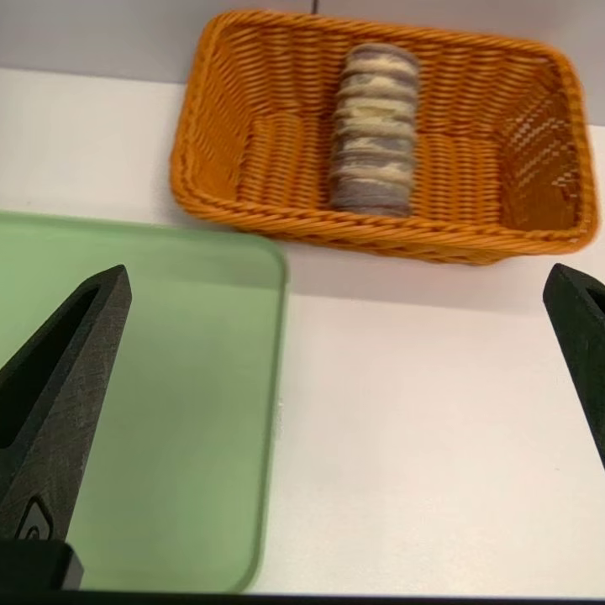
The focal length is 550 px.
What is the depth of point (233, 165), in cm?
45.8
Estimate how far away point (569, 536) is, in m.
0.364
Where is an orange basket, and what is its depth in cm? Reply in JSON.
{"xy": [502, 198], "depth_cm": 45.8}
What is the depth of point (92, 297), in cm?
10.5
